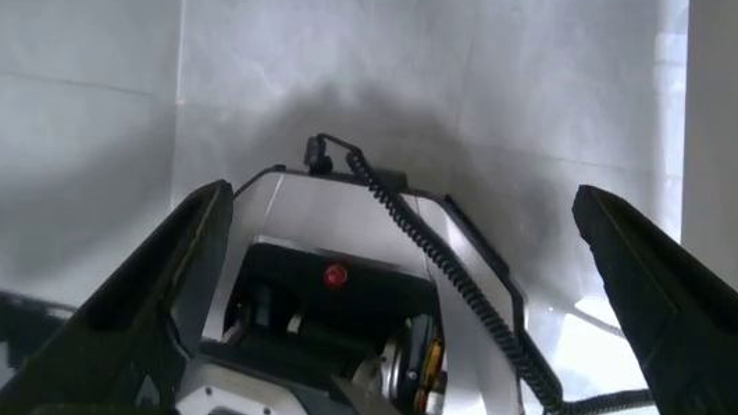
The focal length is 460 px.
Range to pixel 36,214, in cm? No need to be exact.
70cm.
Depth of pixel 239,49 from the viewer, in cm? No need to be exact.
84cm.
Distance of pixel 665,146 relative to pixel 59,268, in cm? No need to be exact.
94cm.
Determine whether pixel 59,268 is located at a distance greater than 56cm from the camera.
Yes.
